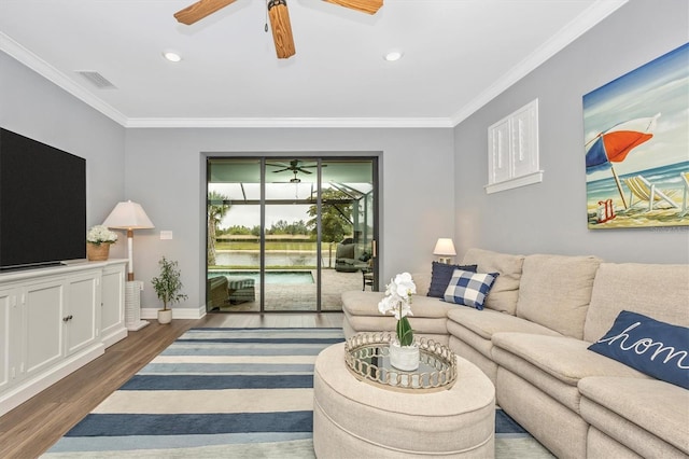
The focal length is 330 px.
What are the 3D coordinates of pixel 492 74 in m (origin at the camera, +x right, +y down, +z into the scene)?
(1.48, -1.54, 3.27)

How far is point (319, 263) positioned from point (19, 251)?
125 inches

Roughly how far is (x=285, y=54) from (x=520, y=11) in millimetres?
1699

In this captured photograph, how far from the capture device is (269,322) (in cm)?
424

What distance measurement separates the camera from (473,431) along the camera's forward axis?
130 centimetres

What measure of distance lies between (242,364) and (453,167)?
3560 millimetres

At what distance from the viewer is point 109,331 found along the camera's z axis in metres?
3.37

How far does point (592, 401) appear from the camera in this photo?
54.4 inches

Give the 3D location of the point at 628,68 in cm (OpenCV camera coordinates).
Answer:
(181, -103, 209)

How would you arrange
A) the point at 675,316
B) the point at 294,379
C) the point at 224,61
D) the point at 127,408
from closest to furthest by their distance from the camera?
the point at 675,316
the point at 127,408
the point at 294,379
the point at 224,61

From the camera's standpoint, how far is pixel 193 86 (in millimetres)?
3445

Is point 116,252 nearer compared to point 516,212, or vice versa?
point 516,212

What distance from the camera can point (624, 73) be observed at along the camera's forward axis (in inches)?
82.7

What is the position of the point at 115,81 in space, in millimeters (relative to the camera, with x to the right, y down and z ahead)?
(-2321, -1502, 3320)

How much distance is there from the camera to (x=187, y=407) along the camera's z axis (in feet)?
6.93

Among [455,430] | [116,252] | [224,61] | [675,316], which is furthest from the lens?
[116,252]

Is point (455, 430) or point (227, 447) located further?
point (227, 447)

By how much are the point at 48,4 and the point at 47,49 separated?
0.69 meters

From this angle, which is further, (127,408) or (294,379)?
(294,379)

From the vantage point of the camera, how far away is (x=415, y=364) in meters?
1.62

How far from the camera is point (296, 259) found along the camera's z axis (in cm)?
489

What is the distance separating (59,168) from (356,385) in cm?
321

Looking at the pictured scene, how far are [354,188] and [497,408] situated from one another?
11.4 ft
